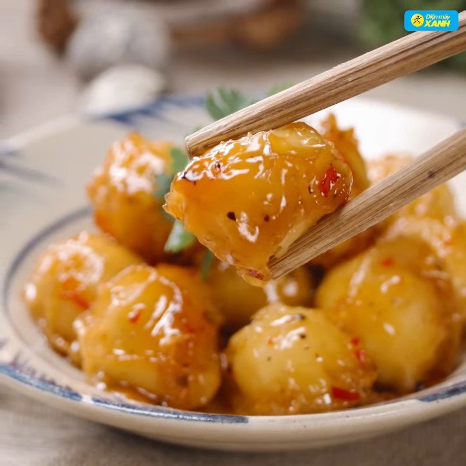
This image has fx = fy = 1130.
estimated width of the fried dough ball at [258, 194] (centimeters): 3.2
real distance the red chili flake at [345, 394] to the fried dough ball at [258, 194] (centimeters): 5.8
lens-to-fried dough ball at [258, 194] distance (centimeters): 21.4
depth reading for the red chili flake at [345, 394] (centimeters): 24.8
